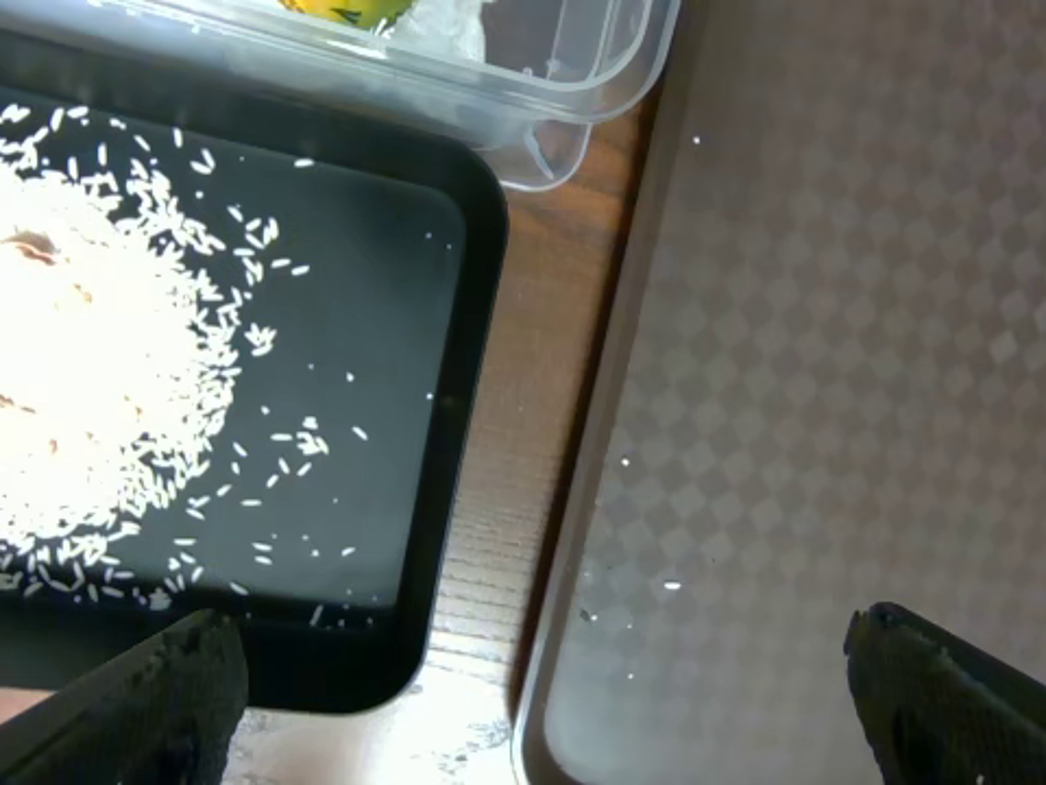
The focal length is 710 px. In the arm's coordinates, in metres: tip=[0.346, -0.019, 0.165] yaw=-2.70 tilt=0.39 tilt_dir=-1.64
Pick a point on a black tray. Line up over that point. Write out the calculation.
Black tray: pixel (393, 214)
Spot straight below the gripper: (447, 432)
Gap right in the picture ≈ -0.019 m
Gap up in the picture ≈ 0.077 m
Picture right, in the arm's axes = (cos(yaw), sin(yaw)) = (cos(-2.70), sin(-2.70)) = (-0.904, -0.427)
Picture up, in the arm's axes = (-sin(yaw), cos(yaw)) = (0.427, -0.904)
Move = gap right × picture right + gap up × picture up = -0.019 × (-0.904, -0.427) + 0.077 × (0.427, -0.904) = (0.050, -0.061) m
New position = tip + move = (0.346, -0.019) + (0.050, -0.061) = (0.396, -0.080) m
Distance to move = √(0.050² + (-0.061)²) = 0.079 m
Lined up before moving (within 0.02 m)? 0.079 ≥ 0.02, so no
